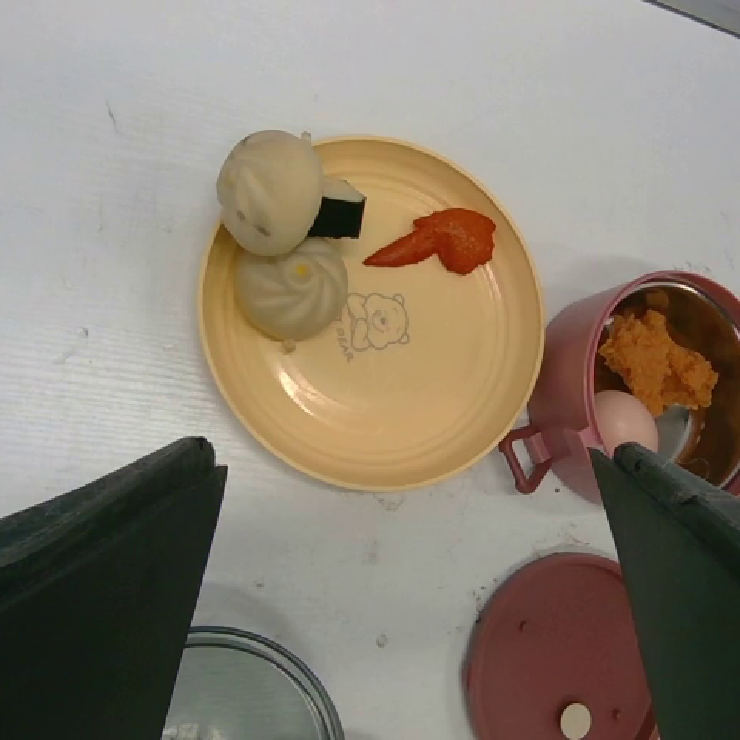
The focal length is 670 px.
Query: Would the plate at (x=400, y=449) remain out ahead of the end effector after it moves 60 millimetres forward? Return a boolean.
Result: true
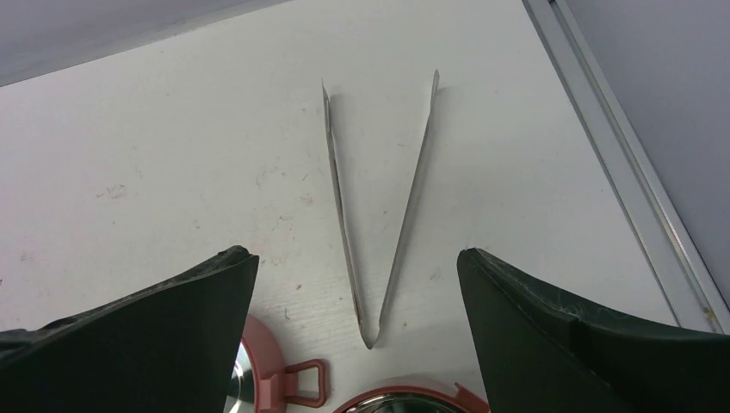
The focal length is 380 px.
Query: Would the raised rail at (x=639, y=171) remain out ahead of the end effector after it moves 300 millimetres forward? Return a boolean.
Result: false
